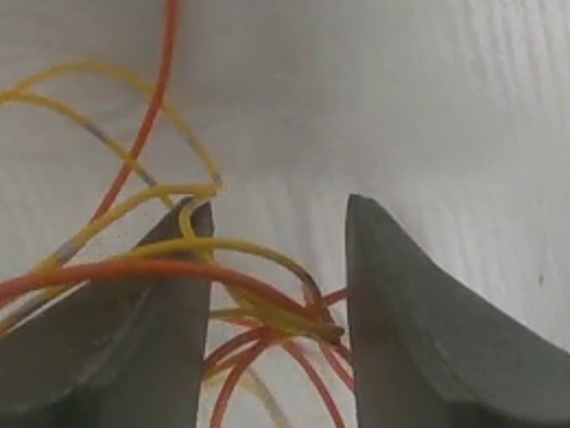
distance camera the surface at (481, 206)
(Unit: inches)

7.5 in

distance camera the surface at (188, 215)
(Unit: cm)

13.5 cm

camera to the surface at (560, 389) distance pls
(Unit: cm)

7.4 cm

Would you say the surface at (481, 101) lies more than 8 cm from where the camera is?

Yep

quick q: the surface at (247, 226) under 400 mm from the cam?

Yep

